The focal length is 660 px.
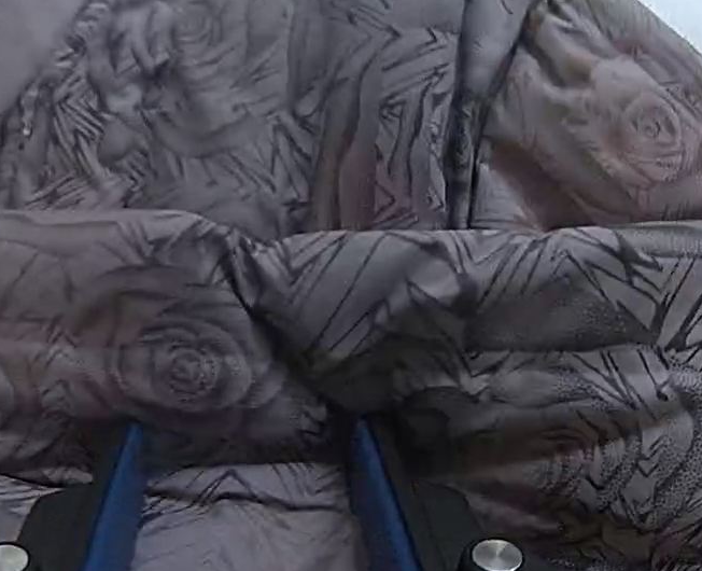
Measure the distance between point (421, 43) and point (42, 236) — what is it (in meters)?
0.083

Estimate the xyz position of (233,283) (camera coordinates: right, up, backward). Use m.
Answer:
(-0.019, 0.000, -0.104)

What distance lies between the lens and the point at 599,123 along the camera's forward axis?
121 millimetres

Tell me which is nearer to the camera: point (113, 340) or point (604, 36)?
point (113, 340)

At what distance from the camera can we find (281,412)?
0.107 m

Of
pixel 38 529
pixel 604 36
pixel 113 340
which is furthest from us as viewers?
pixel 604 36

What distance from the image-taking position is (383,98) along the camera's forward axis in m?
0.125

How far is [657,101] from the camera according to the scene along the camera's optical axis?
0.122 meters

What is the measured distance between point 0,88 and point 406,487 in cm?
13.0

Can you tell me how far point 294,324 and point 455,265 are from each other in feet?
0.088

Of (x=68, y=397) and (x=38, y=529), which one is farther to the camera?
(x=68, y=397)

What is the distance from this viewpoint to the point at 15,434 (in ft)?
0.347

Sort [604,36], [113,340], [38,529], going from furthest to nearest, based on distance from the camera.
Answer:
[604,36] > [113,340] > [38,529]

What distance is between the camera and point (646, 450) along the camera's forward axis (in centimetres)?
9.7

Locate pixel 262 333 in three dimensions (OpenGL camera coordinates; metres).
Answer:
(-0.014, -0.008, -0.105)

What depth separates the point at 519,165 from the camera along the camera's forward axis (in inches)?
4.71

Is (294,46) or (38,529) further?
(294,46)

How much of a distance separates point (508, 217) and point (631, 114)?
0.119 feet

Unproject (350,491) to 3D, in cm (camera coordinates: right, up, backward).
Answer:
(0.1, -3.5, -11.0)

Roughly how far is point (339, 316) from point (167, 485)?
0.142ft

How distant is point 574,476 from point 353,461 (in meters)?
0.037

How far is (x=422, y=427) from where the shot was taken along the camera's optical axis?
10.5 centimetres

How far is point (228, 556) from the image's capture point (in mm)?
103
